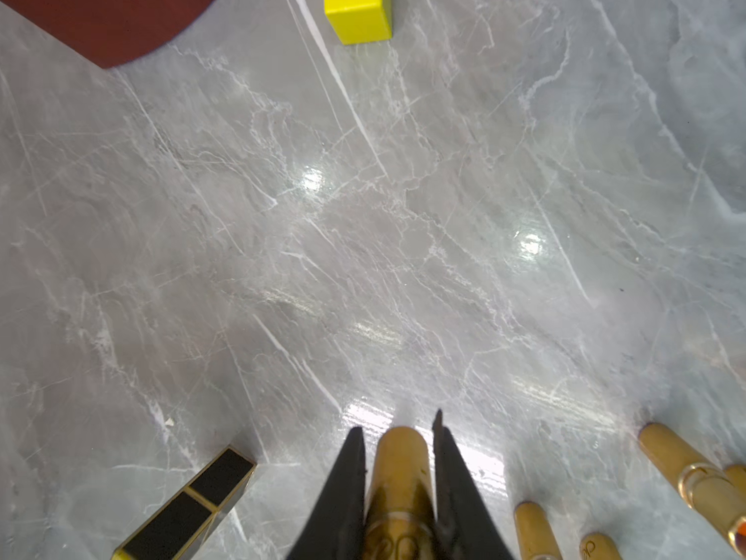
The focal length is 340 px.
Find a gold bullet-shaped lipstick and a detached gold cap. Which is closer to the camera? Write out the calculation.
Gold bullet-shaped lipstick: at (701, 483), depth: about 13.7 cm
Detached gold cap: at (535, 533), depth: about 16.8 cm
Depths: 13.7 < 16.8
Answer: gold bullet-shaped lipstick
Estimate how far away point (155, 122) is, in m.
0.216
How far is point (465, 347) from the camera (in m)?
0.190
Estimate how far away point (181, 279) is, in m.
0.216
